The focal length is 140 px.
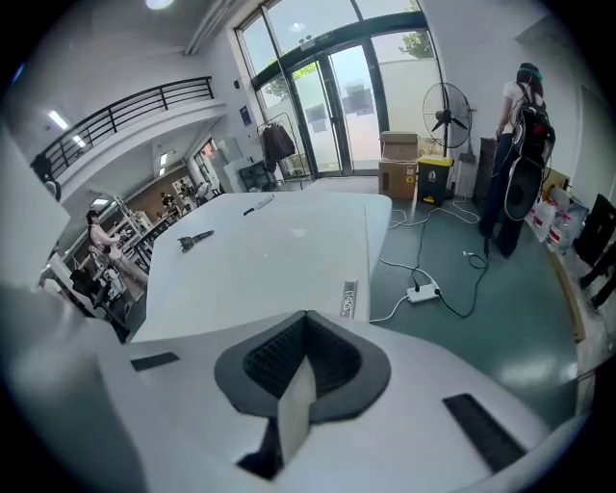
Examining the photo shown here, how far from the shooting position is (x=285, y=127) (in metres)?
2.596

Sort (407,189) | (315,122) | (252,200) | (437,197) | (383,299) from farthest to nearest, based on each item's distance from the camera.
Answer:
1. (315,122)
2. (407,189)
3. (437,197)
4. (383,299)
5. (252,200)

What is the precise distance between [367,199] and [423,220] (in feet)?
4.492

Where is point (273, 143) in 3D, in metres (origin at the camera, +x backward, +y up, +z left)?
(-2.451, 1.897, 0.680)

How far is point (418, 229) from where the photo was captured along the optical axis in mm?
1188

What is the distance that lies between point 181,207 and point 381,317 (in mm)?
7051

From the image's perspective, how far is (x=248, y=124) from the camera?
8.756ft

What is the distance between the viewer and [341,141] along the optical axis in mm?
2313

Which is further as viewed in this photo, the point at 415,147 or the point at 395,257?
the point at 415,147

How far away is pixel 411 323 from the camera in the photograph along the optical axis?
64.8 cm

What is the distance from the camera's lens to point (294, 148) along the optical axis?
277.1 cm

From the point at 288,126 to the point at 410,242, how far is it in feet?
10.216

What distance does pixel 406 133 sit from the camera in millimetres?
1397

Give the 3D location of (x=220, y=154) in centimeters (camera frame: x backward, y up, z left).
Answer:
(-331.9, 244.3, 244.4)

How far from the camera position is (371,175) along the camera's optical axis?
245.7cm

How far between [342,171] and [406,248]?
86.83 inches

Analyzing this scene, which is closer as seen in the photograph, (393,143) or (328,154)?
(393,143)
